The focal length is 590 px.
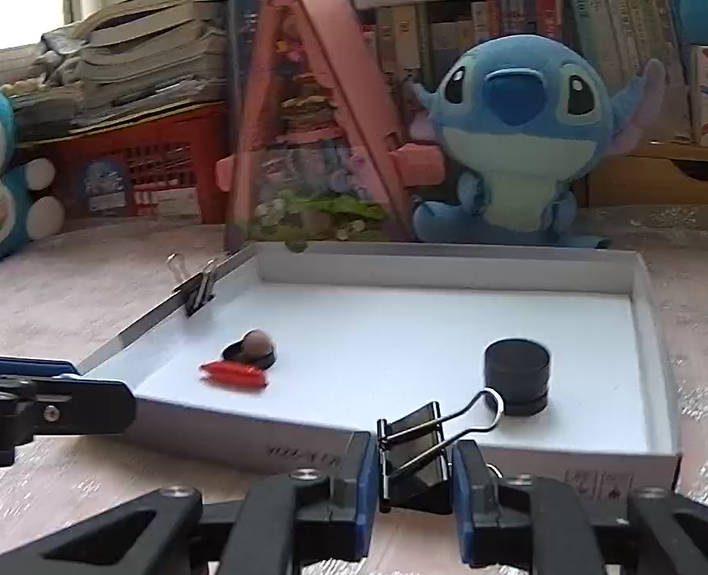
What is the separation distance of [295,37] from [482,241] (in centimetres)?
23.6

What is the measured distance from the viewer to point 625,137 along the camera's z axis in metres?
0.463

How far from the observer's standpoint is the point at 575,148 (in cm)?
43.2

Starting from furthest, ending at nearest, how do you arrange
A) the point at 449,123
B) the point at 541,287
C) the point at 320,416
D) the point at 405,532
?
1. the point at 449,123
2. the point at 541,287
3. the point at 320,416
4. the point at 405,532

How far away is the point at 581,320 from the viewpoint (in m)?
0.368

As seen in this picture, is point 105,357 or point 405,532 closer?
point 405,532

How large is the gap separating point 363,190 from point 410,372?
219 millimetres

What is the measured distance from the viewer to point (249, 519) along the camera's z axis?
3.17 inches

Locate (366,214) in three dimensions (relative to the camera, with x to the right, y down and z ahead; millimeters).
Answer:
(10, -63, 516)

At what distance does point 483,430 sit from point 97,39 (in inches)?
24.81

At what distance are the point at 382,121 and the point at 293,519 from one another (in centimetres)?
48.3

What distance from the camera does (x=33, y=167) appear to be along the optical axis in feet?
2.265

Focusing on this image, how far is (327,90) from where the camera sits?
49.8 centimetres

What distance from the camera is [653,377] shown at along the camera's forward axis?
0.905ft

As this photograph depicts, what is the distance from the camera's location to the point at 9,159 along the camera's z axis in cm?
67.4

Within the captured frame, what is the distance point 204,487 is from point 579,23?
20.53 inches

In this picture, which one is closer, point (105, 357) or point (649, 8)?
point (105, 357)

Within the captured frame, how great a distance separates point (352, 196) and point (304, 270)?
0.085m

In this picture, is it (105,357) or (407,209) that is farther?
(407,209)

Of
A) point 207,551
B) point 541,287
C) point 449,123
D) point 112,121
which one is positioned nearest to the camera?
point 207,551

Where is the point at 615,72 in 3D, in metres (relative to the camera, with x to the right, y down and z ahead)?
(0.258, -0.219, 0.536)

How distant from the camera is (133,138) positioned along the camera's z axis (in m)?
0.674

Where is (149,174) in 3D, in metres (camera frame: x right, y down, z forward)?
(-0.248, -0.136, 0.688)
